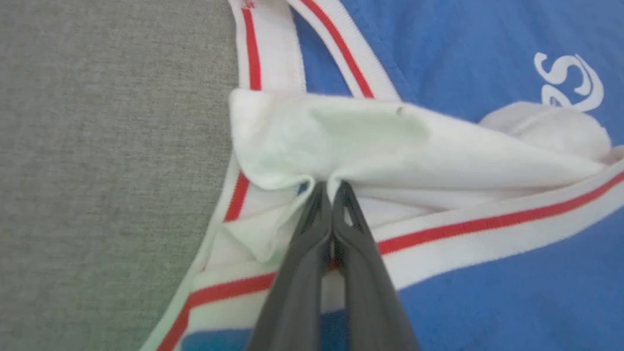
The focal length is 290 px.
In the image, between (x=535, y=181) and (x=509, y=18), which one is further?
(x=509, y=18)

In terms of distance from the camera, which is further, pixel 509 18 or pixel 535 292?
pixel 509 18

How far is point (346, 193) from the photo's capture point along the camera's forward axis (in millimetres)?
102

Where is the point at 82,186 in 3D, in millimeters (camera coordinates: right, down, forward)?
(-82, 4, 102)

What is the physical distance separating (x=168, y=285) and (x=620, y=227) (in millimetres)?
187

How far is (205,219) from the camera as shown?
10.3cm

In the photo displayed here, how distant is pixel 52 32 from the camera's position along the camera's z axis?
123 millimetres

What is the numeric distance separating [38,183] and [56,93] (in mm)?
38

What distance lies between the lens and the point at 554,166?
0.363 ft

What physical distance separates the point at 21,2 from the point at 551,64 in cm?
26.9

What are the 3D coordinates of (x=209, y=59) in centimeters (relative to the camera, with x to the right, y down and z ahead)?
(-4.5, -5.1, 12.5)

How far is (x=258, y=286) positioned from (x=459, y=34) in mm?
156

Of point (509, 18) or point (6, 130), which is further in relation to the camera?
point (509, 18)

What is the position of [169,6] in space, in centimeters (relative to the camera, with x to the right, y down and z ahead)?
(-6.7, -8.0, 13.3)

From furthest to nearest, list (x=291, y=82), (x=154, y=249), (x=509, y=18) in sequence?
(x=509, y=18)
(x=291, y=82)
(x=154, y=249)

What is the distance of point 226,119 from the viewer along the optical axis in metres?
0.116

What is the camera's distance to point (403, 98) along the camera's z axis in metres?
0.125

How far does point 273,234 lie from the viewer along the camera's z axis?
98 mm

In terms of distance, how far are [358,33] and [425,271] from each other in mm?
110

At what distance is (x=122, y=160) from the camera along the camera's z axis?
107 mm

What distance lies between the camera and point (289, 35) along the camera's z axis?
0.432ft

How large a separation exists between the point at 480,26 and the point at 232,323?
185 mm

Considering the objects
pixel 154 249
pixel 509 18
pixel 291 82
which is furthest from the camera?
pixel 509 18
